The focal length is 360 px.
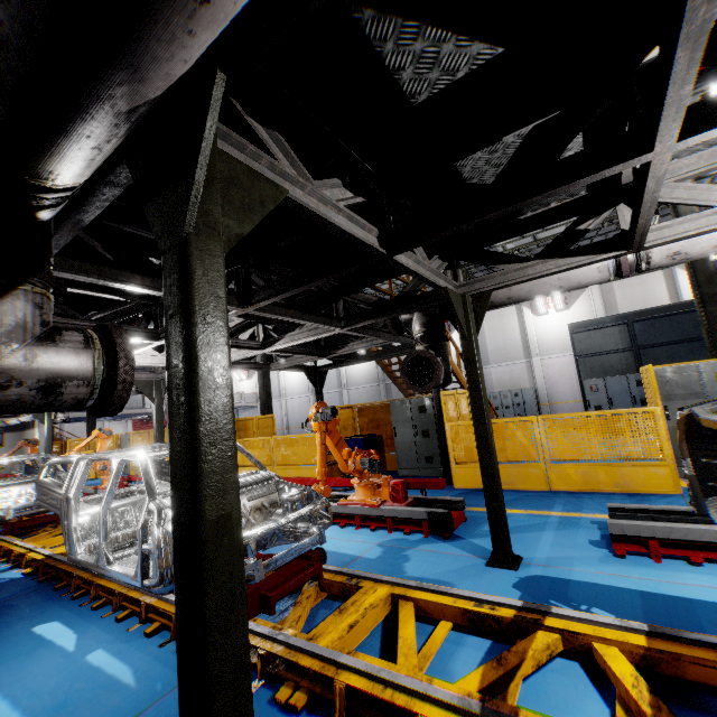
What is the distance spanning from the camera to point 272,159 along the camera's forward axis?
85.3 inches

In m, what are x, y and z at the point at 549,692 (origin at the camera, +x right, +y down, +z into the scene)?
(1.30, 2.27, 2.44)

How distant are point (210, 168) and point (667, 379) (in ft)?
29.7

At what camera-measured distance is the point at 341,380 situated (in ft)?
108

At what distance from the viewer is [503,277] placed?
4621 millimetres

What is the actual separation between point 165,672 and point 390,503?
12.5ft

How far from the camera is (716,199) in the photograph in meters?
3.53

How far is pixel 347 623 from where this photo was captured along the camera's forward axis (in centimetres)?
312

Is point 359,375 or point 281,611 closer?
point 281,611

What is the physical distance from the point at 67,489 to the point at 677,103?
712 centimetres

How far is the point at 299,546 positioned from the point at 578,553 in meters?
3.39

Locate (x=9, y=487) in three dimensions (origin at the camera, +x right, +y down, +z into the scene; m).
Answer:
(-8.26, 3.06, 8.48)

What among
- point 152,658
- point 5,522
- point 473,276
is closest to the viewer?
point 152,658

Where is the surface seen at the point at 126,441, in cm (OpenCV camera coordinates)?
(-1307, 469, 2016)

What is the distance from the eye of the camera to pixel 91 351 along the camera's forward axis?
204 cm

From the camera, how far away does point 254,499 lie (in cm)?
460

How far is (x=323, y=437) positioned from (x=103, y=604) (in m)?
3.39

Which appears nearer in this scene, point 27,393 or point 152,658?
point 27,393

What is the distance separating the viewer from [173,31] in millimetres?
1094

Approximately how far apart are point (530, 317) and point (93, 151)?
1024 inches

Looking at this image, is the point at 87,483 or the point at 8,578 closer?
the point at 8,578

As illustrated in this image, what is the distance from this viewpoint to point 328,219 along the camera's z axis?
8.39 feet

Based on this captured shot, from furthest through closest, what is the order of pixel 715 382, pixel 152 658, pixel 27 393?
pixel 715 382 > pixel 152 658 > pixel 27 393
